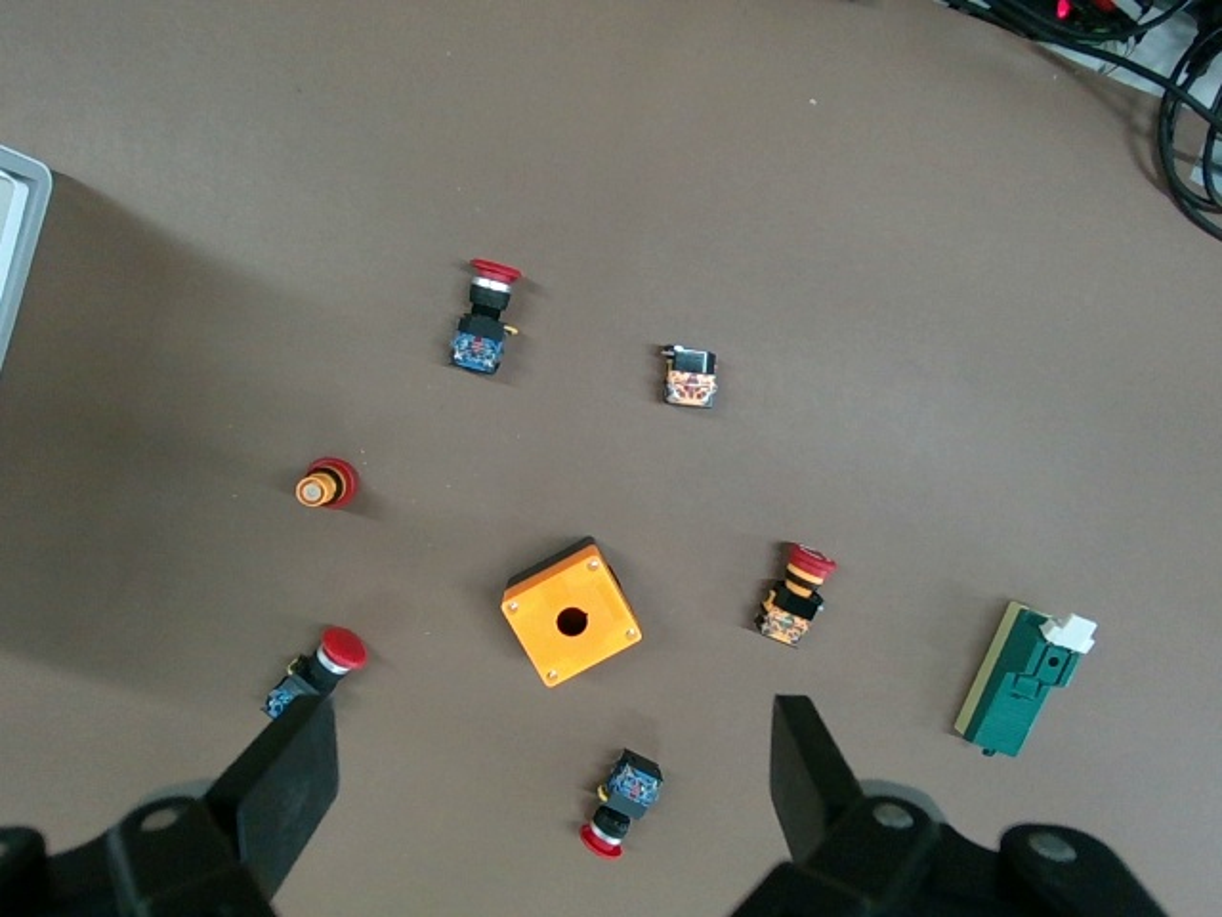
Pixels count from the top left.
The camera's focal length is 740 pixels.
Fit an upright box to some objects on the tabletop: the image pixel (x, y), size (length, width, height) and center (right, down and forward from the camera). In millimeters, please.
small toy figure: [329, 482]; [31, 30, 46]; [-206, 18, 544] mm
small toy figure: [789, 606]; [75, 38, 34]; [143, 106, 585] mm
small toy figure: [1032, 654]; [128, 51, 47]; [333, 179, 600] mm
small toy figure: [634, 782]; [84, 39, 29]; [6, 277, 597] mm

